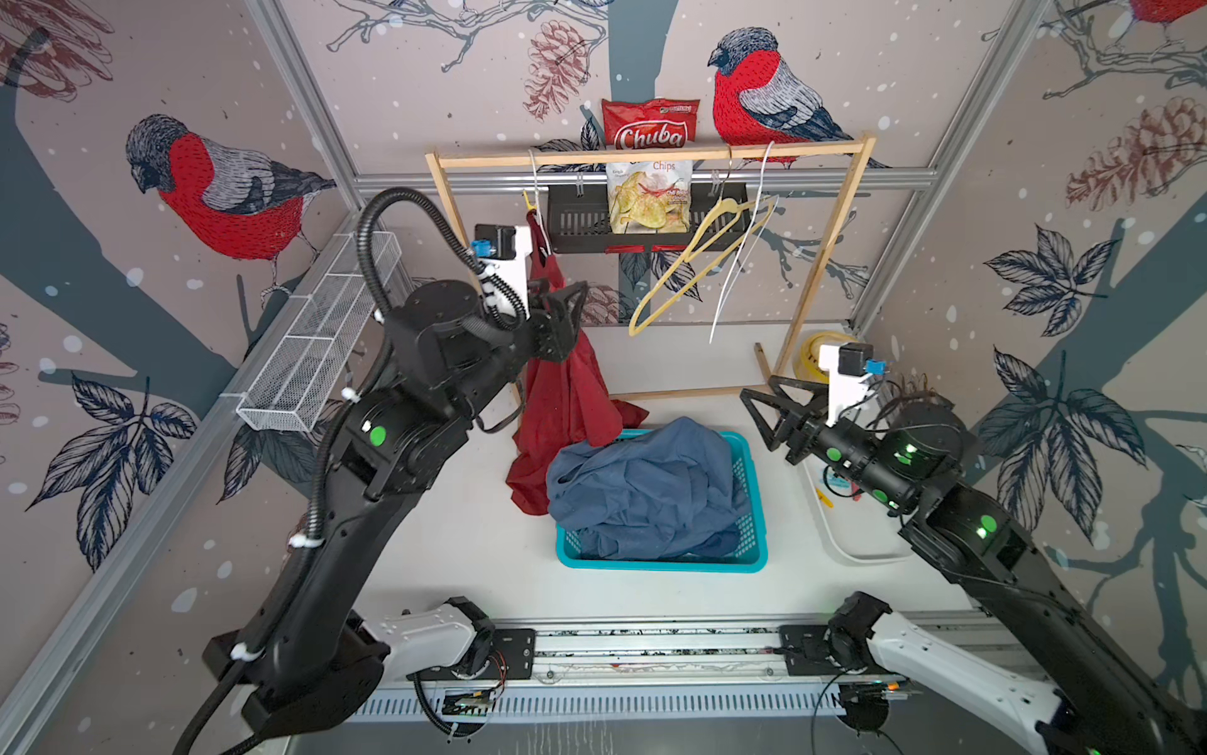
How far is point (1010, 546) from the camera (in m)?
0.431
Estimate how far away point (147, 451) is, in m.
0.555
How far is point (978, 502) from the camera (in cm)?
45.0
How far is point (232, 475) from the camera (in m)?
0.676
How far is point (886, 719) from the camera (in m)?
0.699
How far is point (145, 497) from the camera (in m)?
0.544
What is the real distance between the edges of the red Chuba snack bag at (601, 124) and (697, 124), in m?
0.180
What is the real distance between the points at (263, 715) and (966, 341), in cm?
114.5
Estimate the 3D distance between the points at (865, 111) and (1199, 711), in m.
0.927
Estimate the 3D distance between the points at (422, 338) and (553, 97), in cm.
70.5
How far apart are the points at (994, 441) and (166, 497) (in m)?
1.264
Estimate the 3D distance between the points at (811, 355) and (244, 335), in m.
1.138
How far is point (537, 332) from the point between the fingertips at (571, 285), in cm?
10.2
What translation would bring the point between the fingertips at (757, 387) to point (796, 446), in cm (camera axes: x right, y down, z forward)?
2.1, 6.3, -7.9
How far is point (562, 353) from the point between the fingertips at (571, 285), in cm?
11.1
